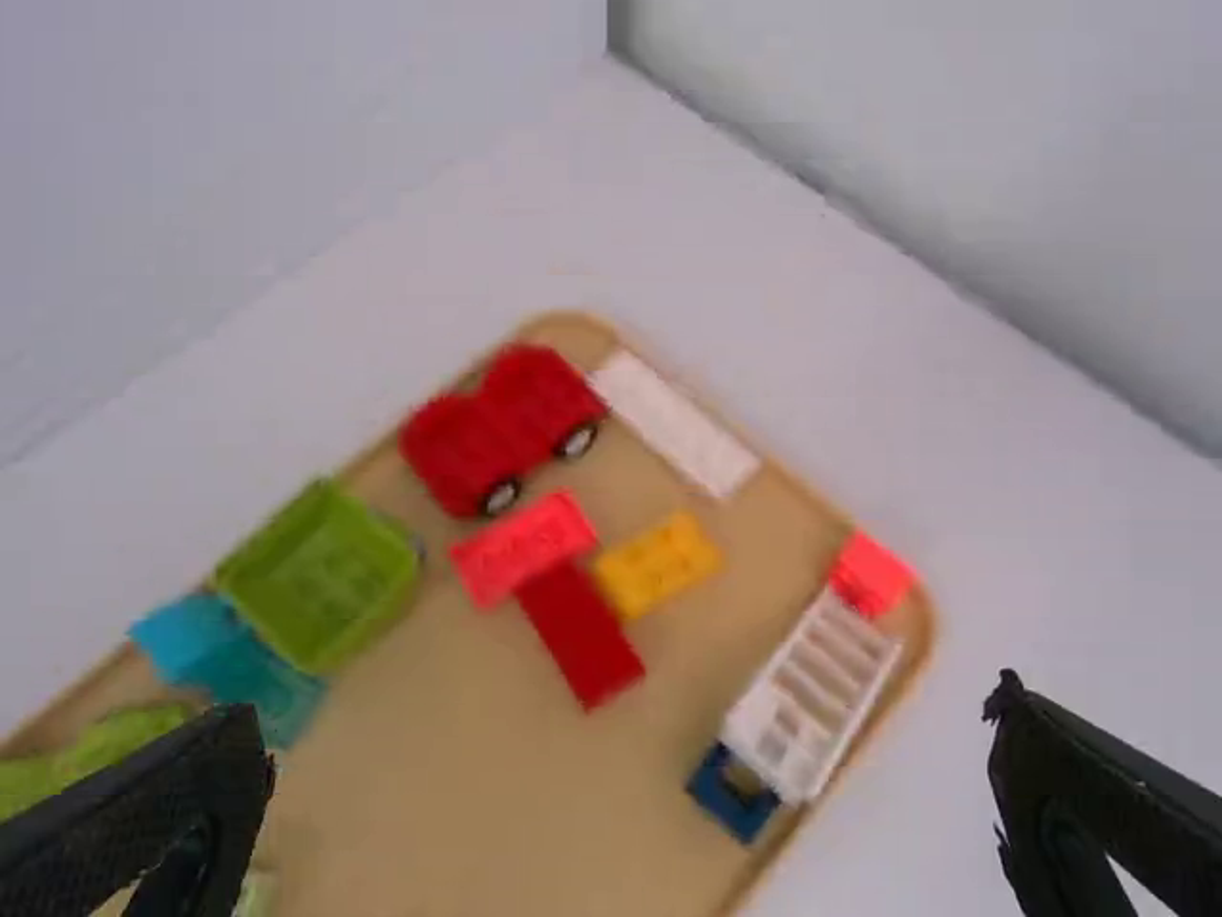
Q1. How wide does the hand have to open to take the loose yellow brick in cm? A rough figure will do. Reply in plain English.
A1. The estimated width of the loose yellow brick is 3 centimeters.

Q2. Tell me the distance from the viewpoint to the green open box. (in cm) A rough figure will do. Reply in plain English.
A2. The estimated depth of the green open box from the camera is 34 centimeters.

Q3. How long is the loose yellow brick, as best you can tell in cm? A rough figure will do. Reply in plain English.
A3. The longest side of the loose yellow brick is approximately 5 centimeters.

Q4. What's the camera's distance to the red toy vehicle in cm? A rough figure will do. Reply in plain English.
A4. The distance from the camera to the red toy vehicle is 37 centimeters.

